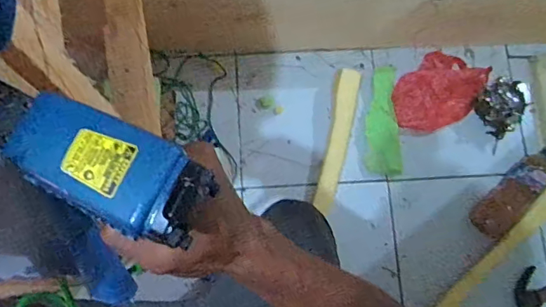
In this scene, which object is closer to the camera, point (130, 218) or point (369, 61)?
point (130, 218)

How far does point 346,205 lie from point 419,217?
14.4cm

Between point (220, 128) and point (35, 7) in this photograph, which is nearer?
point (35, 7)

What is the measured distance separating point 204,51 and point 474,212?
63.5cm

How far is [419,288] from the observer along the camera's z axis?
87.8 cm

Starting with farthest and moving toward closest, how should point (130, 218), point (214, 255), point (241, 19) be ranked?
1. point (241, 19)
2. point (214, 255)
3. point (130, 218)

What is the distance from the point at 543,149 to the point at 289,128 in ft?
1.588

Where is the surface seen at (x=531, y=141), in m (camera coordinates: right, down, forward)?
(0.497, -0.022, 0.914)

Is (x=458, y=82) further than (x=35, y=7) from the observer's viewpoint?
Yes

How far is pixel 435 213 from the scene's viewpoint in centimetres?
92.1

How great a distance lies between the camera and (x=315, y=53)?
103.5 cm

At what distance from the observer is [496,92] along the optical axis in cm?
92.9

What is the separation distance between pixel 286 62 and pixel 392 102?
0.237 m

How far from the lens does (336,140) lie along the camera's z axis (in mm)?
954

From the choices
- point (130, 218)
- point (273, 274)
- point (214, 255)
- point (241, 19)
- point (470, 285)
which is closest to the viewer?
point (130, 218)

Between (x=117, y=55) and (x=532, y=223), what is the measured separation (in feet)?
2.624

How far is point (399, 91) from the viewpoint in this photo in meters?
0.971

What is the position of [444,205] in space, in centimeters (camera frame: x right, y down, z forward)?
(33.4, 10.3, 92.1)

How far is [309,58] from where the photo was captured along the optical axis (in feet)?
3.358

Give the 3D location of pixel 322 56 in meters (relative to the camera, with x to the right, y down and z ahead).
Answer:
(0.106, -0.206, 1.028)

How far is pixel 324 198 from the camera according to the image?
921 mm

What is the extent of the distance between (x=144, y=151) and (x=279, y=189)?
72.0 centimetres

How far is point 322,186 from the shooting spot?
0.931 m
